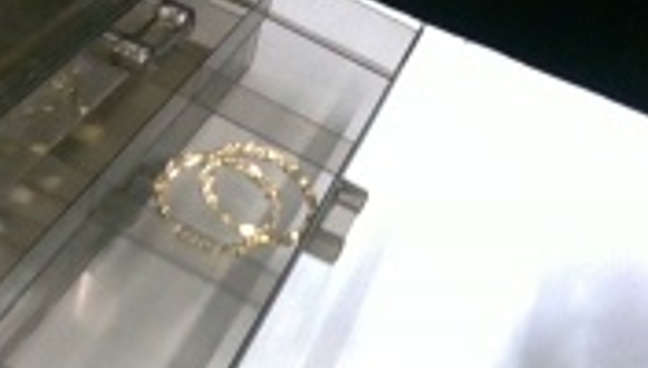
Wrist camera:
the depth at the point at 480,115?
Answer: 40.7 centimeters
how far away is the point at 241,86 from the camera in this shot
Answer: 37.2 centimeters
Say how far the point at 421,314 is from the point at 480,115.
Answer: 13.7 centimeters
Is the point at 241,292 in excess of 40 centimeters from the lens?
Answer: no
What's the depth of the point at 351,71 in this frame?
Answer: 40.4 centimeters
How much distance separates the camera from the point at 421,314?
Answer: 30.7 centimeters
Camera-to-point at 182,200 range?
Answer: 31.4 centimeters
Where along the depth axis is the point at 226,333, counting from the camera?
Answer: 27.8 centimeters
